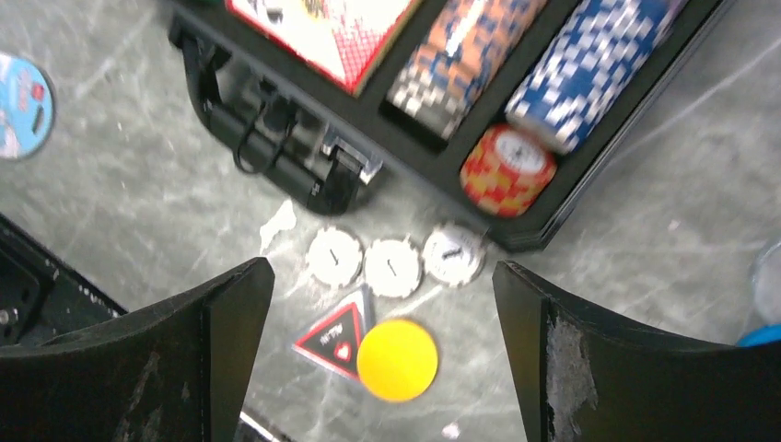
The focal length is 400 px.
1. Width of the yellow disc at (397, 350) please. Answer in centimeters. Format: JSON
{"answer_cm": 5.2}
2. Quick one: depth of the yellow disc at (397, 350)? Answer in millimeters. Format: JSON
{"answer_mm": 252}
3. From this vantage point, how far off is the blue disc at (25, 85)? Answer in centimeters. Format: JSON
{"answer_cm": 31.6}
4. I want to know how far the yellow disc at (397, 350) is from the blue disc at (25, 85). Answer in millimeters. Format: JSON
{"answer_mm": 358}
